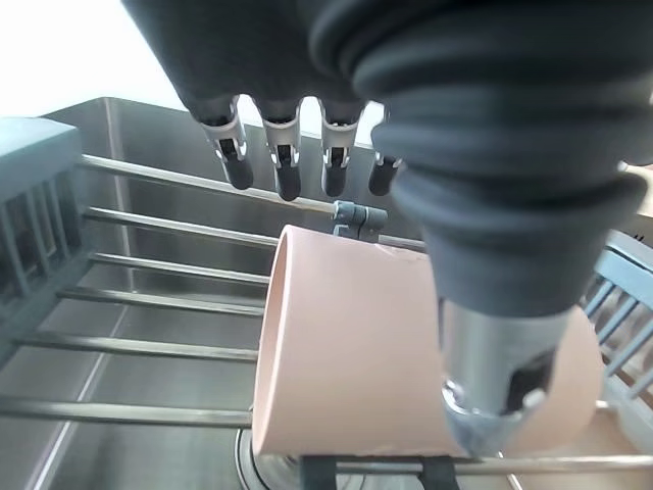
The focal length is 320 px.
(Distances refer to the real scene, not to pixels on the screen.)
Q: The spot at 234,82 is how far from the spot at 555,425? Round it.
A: 17 centimeters.
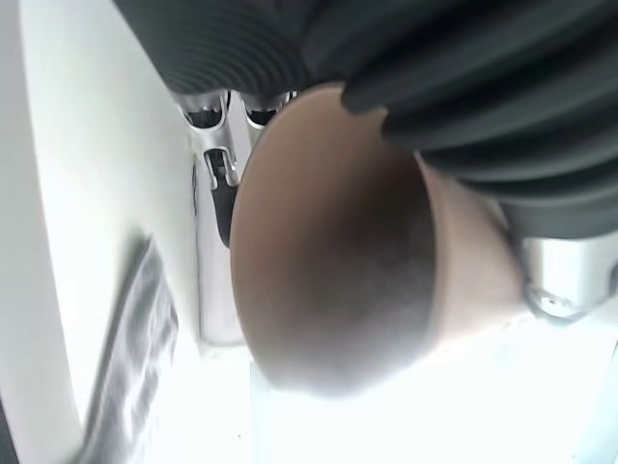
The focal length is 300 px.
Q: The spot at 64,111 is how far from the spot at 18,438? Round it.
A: 20 centimeters.
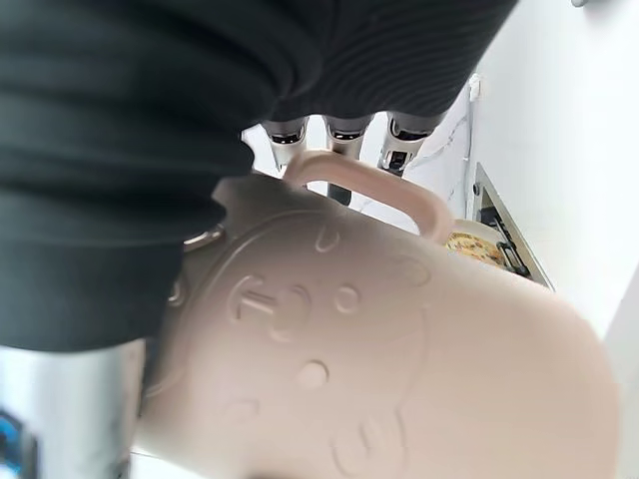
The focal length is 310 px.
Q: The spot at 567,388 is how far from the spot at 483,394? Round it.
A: 2 centimeters.
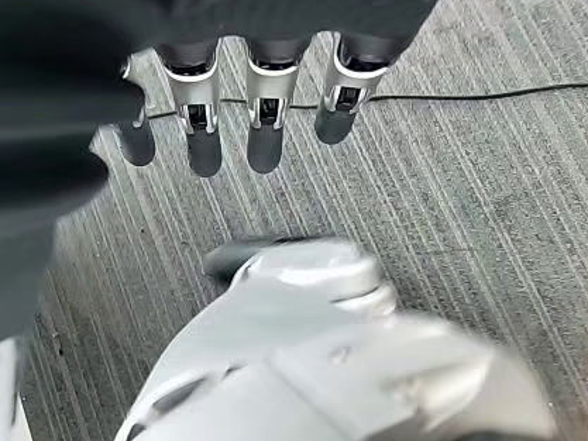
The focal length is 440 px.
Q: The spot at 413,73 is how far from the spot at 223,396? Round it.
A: 63 centimeters.
